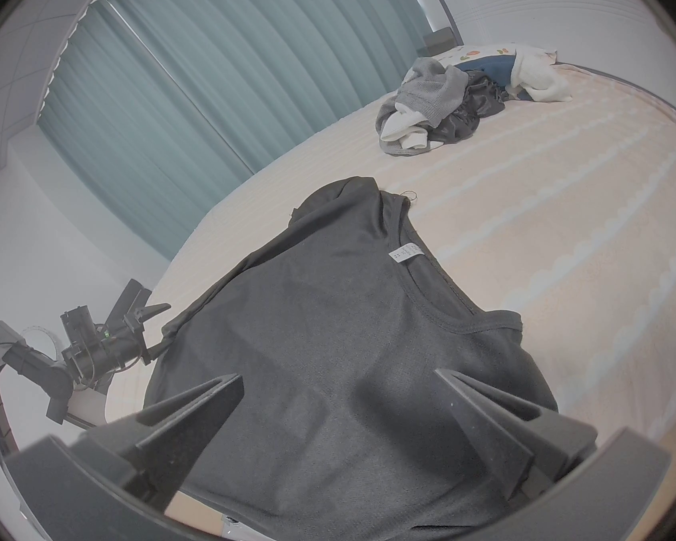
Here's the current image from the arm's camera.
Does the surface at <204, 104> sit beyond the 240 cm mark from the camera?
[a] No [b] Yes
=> [a]
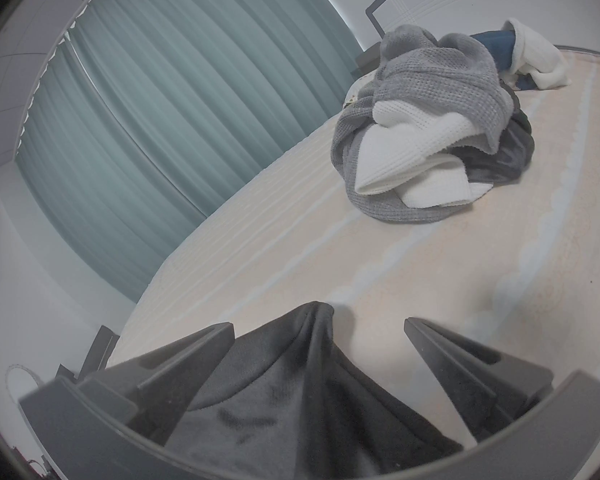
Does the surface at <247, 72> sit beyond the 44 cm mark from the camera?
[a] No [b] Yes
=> [b]
